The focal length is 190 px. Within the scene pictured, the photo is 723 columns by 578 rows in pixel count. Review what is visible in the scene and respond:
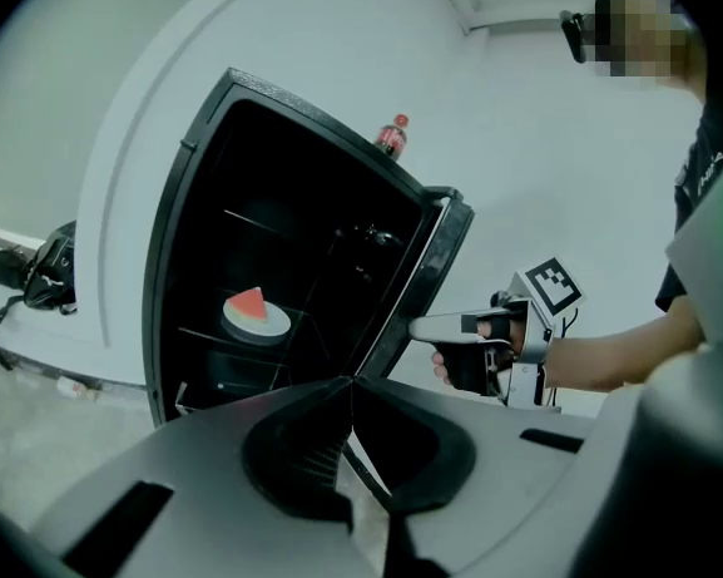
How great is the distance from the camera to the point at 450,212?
0.275 metres

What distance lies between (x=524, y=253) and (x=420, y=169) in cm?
48.8

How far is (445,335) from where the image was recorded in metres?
0.197

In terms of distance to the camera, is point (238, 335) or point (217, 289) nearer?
point (238, 335)

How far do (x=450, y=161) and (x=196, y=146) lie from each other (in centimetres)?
82.9

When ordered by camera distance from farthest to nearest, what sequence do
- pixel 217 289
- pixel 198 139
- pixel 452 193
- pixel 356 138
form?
pixel 217 289 → pixel 452 193 → pixel 356 138 → pixel 198 139

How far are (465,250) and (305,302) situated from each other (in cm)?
57.7

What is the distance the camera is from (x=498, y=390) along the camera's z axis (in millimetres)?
173

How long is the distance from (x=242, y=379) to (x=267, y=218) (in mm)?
589

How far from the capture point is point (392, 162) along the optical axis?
247 millimetres

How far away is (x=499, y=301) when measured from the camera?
207 millimetres

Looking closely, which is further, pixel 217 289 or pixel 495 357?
pixel 217 289

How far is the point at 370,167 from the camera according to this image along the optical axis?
23.7 centimetres

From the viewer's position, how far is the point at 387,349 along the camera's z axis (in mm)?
320

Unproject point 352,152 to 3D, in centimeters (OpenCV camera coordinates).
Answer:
(-1.0, -18.3, 21.8)

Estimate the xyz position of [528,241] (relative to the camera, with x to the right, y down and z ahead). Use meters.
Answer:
(0.533, -0.146, 0.486)

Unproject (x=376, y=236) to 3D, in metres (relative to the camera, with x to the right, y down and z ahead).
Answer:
(0.028, -0.098, 0.342)

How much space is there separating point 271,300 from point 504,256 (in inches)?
29.57

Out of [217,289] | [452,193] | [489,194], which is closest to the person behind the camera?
[452,193]

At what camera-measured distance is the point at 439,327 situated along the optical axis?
204 mm

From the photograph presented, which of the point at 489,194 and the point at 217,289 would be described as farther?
the point at 489,194

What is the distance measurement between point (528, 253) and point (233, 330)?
81.5 centimetres

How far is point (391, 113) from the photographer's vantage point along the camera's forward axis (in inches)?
20.34
